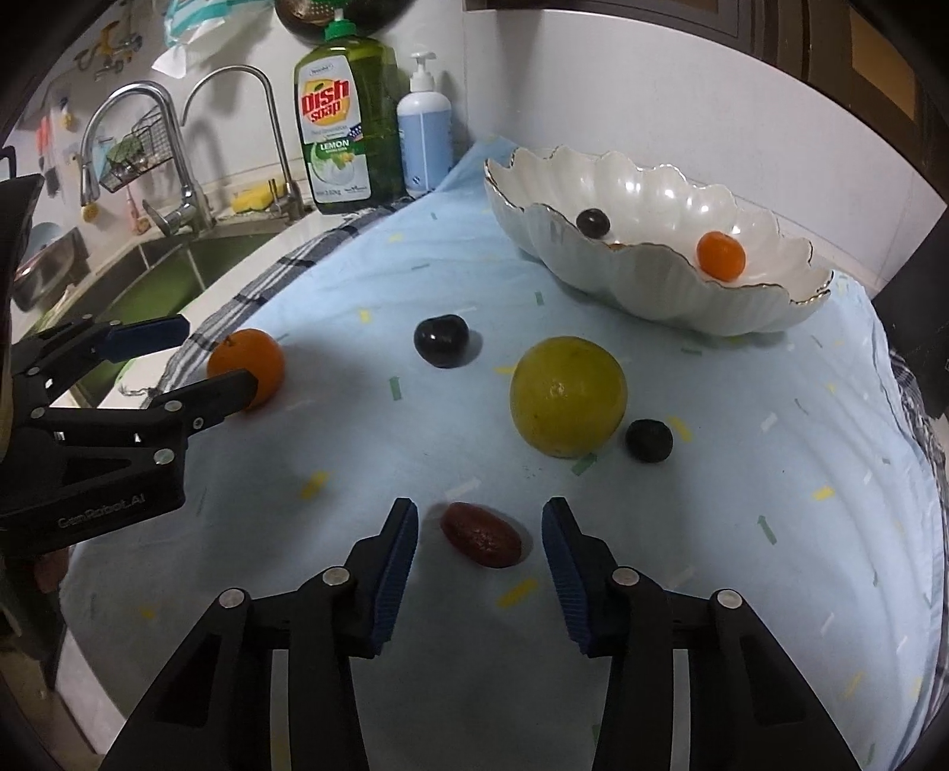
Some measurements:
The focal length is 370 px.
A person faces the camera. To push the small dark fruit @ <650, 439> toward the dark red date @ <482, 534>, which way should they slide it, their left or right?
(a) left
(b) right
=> (b) right
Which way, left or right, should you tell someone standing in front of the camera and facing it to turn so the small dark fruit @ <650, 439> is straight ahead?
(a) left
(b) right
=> (a) left
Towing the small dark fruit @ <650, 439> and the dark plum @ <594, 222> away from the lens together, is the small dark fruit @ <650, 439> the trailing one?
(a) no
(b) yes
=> (b) yes
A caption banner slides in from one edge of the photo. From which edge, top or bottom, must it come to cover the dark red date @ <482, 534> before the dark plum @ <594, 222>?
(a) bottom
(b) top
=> (a) bottom
